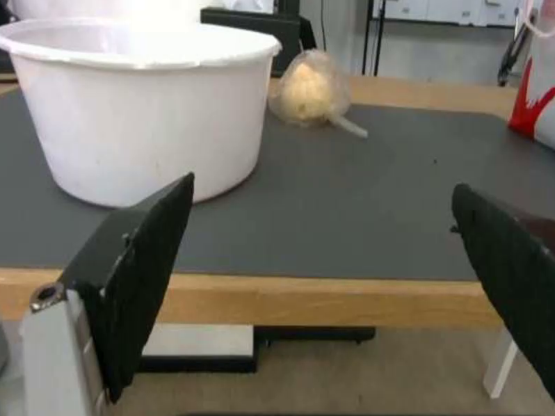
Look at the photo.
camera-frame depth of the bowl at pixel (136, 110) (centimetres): 24.6
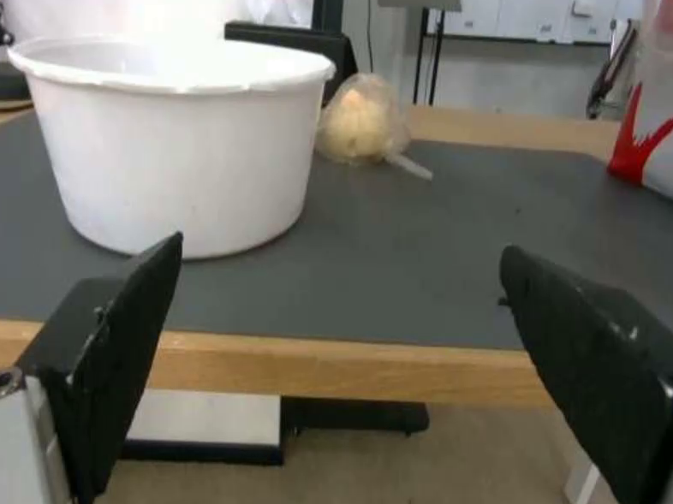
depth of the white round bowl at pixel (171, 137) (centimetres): 24.6
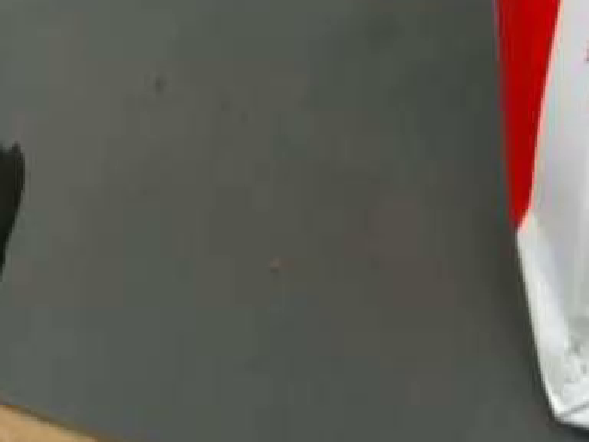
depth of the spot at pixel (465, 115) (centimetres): 37.4
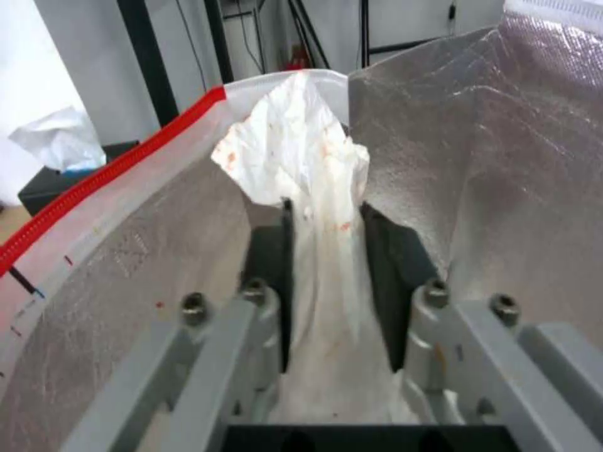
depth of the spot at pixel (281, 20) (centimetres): 245.7
